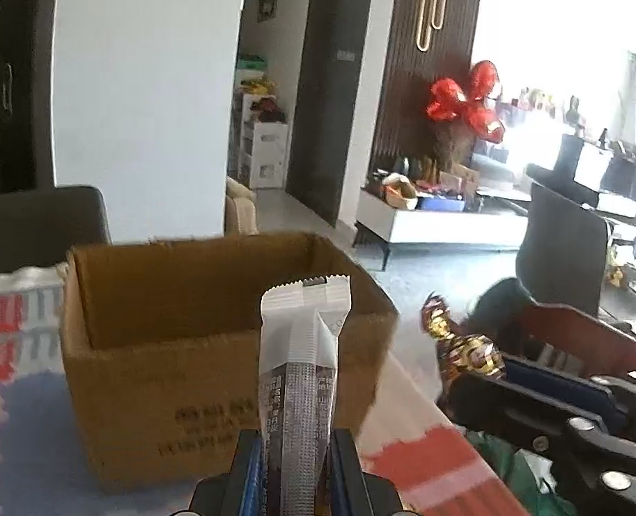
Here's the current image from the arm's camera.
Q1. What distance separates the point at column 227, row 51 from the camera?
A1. approximately 128.0 centimetres

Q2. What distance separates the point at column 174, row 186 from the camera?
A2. approximately 139.4 centimetres

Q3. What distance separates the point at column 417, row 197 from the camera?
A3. approximately 233.9 centimetres

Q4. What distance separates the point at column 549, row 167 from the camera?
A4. approximately 330.4 centimetres

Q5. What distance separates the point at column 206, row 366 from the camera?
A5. approximately 24.7 centimetres

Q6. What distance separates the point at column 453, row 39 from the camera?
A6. approximately 238.3 centimetres

